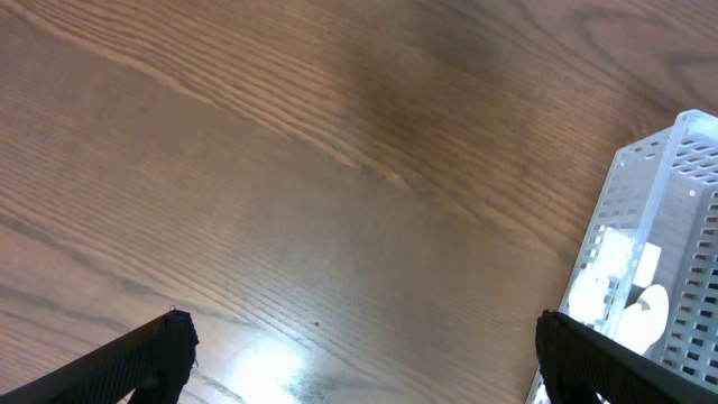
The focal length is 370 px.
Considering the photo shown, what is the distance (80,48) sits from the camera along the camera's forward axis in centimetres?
36.9

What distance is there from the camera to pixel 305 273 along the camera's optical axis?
0.358 metres

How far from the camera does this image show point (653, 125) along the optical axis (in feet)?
1.263

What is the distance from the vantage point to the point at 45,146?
359mm

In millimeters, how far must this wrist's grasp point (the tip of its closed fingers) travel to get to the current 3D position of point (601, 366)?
54

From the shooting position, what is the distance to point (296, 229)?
36.1 centimetres

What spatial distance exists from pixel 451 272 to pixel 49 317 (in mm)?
391

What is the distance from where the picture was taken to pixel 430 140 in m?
0.374

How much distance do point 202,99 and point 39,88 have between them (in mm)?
163

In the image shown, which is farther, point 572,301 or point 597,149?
point 597,149

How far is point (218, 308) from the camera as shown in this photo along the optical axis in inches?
13.86

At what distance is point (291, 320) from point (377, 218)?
13.0cm

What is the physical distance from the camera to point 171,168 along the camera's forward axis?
0.362 metres

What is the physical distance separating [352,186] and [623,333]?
307 millimetres

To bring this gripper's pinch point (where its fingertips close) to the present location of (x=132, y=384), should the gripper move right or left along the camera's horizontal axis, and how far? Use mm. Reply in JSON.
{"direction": "left", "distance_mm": 46}

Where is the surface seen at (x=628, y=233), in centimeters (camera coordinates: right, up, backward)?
(22.3, -2.6, -30.1)

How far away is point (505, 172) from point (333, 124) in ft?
0.601

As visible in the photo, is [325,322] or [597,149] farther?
[597,149]

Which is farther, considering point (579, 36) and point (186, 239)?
point (579, 36)

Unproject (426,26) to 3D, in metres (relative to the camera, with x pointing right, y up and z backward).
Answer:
(0.069, 0.187, -0.385)

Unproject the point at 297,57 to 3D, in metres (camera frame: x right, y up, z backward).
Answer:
(-0.066, 0.150, -0.377)

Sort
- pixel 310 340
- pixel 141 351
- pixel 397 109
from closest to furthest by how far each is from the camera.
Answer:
pixel 141 351 → pixel 310 340 → pixel 397 109

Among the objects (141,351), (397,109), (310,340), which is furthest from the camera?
(397,109)

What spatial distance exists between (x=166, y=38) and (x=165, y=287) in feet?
0.832

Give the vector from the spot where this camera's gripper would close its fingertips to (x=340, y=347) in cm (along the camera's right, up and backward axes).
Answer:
(-2.0, -10.7, -25.8)

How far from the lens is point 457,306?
361 millimetres

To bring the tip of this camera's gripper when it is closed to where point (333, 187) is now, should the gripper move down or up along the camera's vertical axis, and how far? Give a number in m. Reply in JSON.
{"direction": "up", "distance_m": 0.048}
